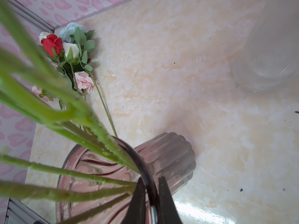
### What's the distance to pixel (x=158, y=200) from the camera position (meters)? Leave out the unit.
0.078

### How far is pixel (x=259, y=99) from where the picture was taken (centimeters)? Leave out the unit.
23.0

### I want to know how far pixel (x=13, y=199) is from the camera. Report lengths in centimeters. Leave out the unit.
52.2

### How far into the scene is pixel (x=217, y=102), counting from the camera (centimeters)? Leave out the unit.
25.8

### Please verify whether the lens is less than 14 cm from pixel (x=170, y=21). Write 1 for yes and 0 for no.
0

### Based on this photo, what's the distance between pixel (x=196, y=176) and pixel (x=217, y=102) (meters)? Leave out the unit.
0.148

